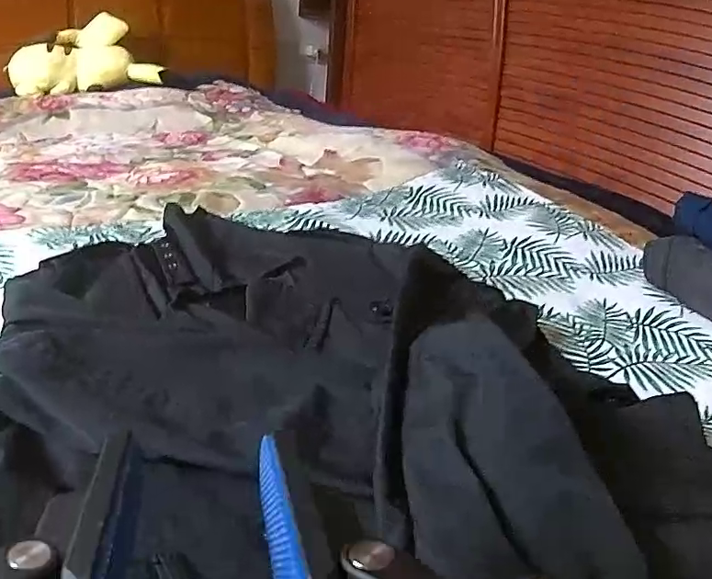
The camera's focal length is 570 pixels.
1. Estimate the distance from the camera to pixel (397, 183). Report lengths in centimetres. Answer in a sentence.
Measured from the camera, pixel (397, 183) is 91.0 cm away.
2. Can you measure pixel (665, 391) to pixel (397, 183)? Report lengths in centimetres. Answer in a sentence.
Measured in 3D, the distance from pixel (665, 391) to pixel (397, 183) is 56.6 cm.
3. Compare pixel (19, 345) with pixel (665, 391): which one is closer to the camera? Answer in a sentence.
From the camera's viewpoint, the closer of pixel (19, 345) and pixel (665, 391) is pixel (19, 345).
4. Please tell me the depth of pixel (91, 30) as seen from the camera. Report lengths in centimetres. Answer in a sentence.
Seen from the camera, pixel (91, 30) lies at a depth of 148.9 cm.
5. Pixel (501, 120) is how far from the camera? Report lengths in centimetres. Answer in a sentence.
The photo places pixel (501, 120) at a depth of 126.2 cm.
